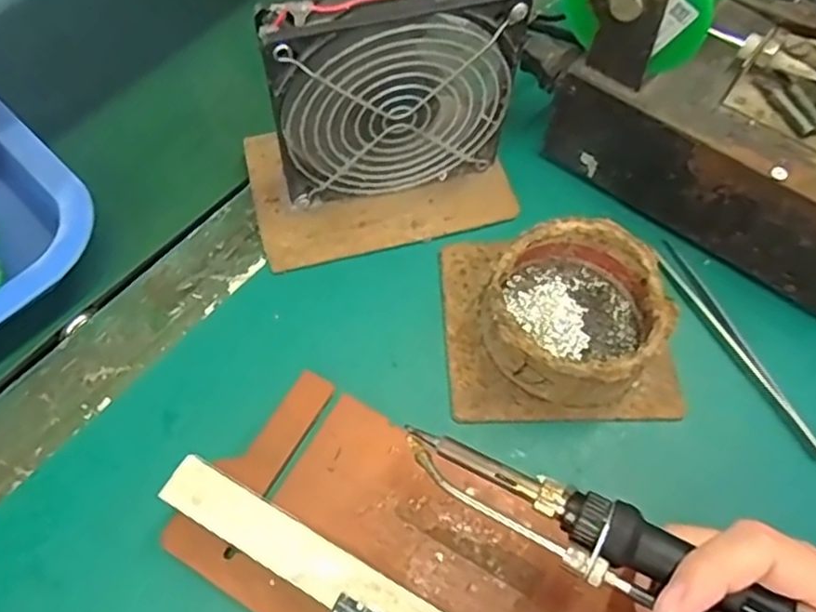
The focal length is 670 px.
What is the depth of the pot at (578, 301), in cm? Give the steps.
Edges: (478, 313), (677, 313)
Physical span ≈ 9.6 cm
Span in the image = 677 - 478 = 199 px
Distance = focal length · physical span / span in the image = 670 · 9.6 / 199 = 32.3 cm
